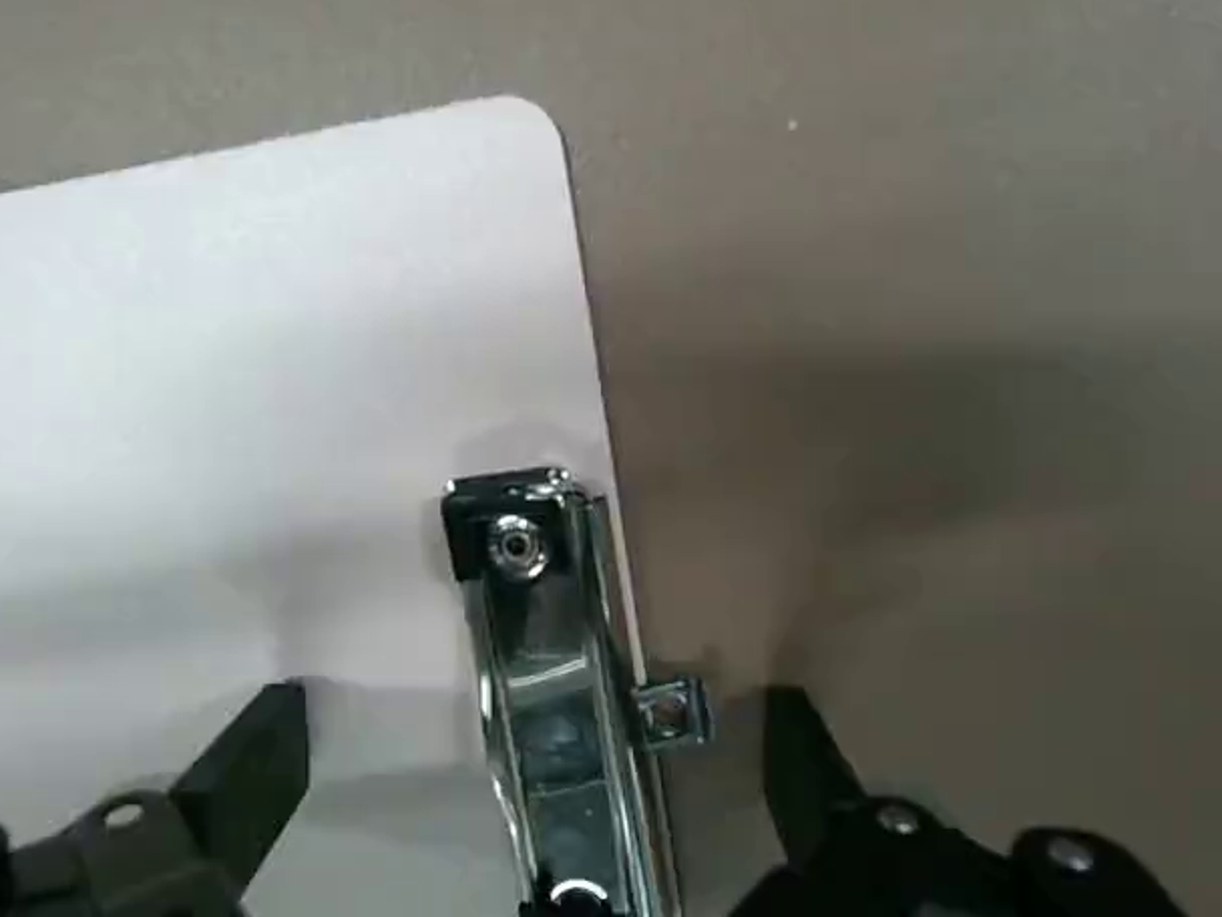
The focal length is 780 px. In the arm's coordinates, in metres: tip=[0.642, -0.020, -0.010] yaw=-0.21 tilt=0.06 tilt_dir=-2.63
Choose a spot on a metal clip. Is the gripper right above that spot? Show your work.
Metal clip: pixel (559, 694)
Spot straight below the gripper: (541, 698)
Gap right in the picture ≈ 0.006 m
Gap up in the picture ≈ 0.012 m
Picture right, in the arm's axes = (cos(yaw), sin(yaw)) = (cos(-0.21), sin(-0.21)) = (0.978, -0.208)
Picture up, in the arm's axes = (-sin(yaw), cos(yaw)) = (0.208, 0.978)
Move = gap right × picture right + gap up × picture up = 0.006 × (0.978, -0.208) + 0.012 × (0.208, 0.978) = (0.008, 0.010) m
Target = tip + move = (0.642, -0.020) + (0.008, 0.010) = (0.650, -0.010) m
Length of the move = √(0.008² + 0.010²) = 0.013 m
Lined up (within 0.02 m)? 0.013 < 0.02, so yes
